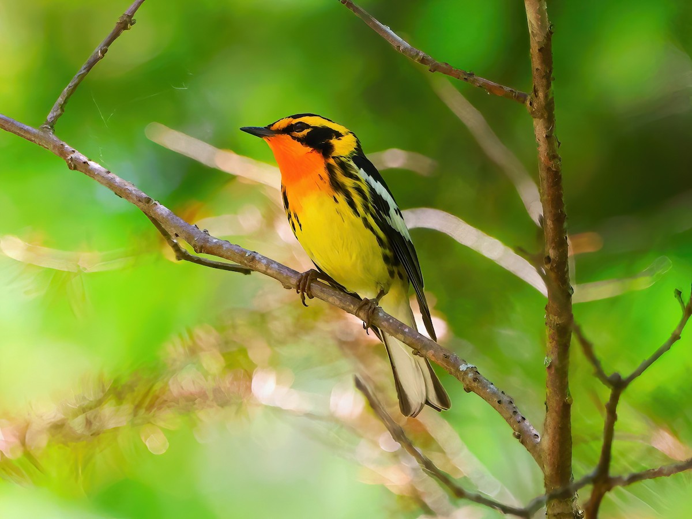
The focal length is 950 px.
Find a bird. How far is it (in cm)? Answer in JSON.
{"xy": [354, 238], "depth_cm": 30.0}
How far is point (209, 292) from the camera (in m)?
0.37
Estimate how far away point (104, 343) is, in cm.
36.0
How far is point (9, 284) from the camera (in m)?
0.36
